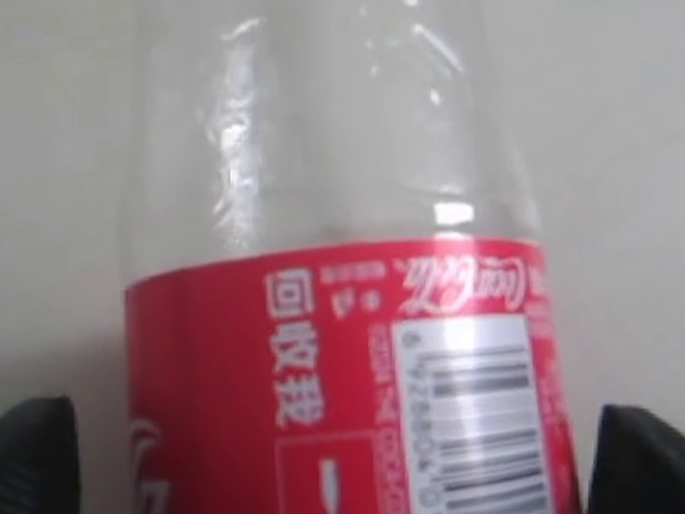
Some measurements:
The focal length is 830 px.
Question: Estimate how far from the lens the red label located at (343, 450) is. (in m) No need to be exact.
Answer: 0.09 m

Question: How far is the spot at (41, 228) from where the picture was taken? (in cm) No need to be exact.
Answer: 15 cm

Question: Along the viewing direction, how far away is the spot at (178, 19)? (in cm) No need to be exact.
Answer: 17 cm

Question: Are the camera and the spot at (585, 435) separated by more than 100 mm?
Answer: Yep

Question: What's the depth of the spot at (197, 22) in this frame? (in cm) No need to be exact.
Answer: 17 cm

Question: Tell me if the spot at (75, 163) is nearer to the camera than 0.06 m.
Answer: Nope

